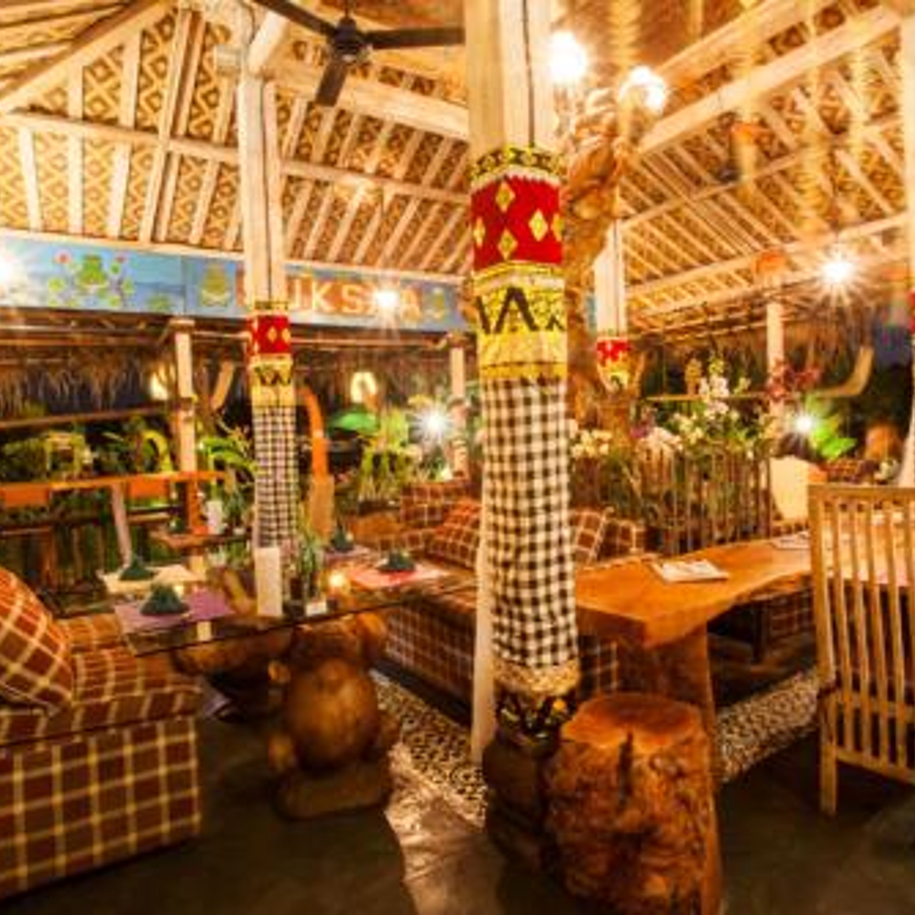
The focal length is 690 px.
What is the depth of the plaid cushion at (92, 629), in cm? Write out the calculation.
Edges: (65, 633), (121, 625)
Physical span ≈ 30.8 cm
Apparent span = √((121 - 65)² + (633 - 625)²) = 57 px
Distance = focal length × physical span / apparent span = 690 × 30.8 / 57 = 372.8 cm
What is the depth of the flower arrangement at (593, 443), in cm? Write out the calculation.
Edges: (571, 443), (611, 442)
Physical span ≈ 30.3 cm
Apparent span = √((611 - 571)² + (443 - 442)²) = 40 px
Distance = focal length × physical span / apparent span = 690 × 30.3 / 40 = 522.7 cm
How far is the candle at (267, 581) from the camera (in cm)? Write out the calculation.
Edges: (267, 545), (270, 617)
Physical span ≈ 32.7 cm
Apparent span = √((270 - 267)² + (617 - 545)²) = 72 px
Distance = focal length × physical span / apparent span = 690 × 32.7 / 72 = 313.4 cm
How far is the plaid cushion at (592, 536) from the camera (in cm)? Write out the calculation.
Edges: (588, 508), (590, 563)
Physical span ≈ 36.3 cm
Apparent span = √((590 - 588)² + (563 - 508)²) = 55 px
Distance = focal length × physical span / apparent span = 690 × 36.3 / 55 = 455.4 cm
